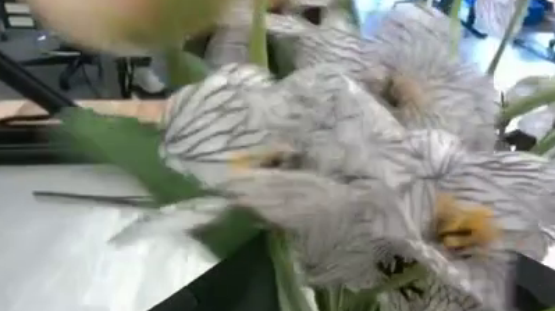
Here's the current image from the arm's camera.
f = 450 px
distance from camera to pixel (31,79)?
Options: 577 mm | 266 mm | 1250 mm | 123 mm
577 mm

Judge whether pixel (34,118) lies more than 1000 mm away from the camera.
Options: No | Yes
No

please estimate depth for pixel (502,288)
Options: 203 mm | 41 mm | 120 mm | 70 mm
70 mm

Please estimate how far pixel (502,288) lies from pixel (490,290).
2 mm

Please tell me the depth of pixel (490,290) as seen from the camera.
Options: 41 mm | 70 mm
70 mm

